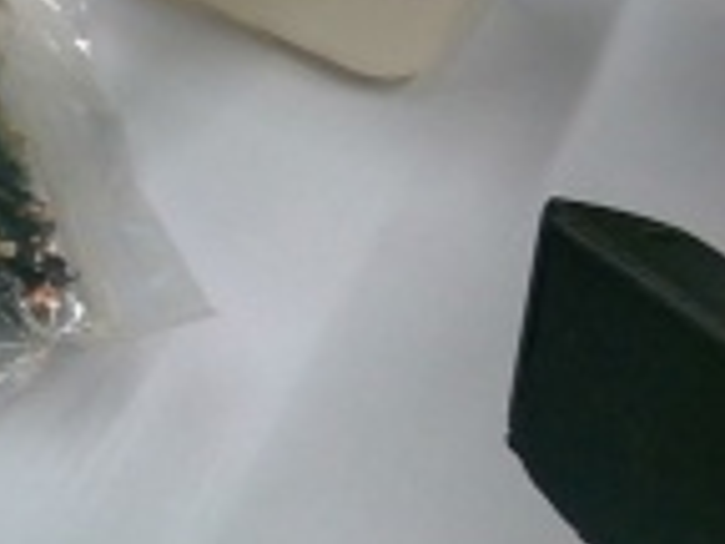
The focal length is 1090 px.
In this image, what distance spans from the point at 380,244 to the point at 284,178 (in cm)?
3.8

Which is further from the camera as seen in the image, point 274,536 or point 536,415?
point 274,536

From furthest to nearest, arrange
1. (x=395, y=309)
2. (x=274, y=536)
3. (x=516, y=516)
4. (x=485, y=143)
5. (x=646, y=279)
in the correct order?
(x=485, y=143) > (x=395, y=309) > (x=516, y=516) > (x=274, y=536) > (x=646, y=279)

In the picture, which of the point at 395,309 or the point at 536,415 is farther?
the point at 395,309

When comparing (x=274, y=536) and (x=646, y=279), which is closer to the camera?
(x=646, y=279)

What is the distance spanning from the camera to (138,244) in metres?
0.297

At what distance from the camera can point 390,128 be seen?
39.3cm

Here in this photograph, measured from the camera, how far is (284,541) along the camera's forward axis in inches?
10.29

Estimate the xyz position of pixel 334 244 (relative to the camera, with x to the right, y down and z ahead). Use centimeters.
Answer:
(-1.0, -0.8, 34.2)

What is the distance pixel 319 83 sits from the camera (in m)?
0.399

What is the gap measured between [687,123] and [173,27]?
196 mm

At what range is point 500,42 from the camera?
0.452m

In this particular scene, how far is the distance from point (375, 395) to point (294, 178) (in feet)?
0.286

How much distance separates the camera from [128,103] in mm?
360

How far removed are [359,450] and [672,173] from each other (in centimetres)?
18.9

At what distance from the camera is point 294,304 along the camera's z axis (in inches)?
12.55

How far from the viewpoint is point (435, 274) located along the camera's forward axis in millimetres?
347

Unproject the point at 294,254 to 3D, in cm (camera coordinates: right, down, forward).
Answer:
(-2.1, -0.5, 33.4)

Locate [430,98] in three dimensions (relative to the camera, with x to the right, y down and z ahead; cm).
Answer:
(2.2, -6.2, 41.3)

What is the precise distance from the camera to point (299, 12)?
0.388 m

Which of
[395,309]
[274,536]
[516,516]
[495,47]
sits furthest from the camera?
[495,47]

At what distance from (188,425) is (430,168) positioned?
0.145m

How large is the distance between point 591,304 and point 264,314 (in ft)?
0.708
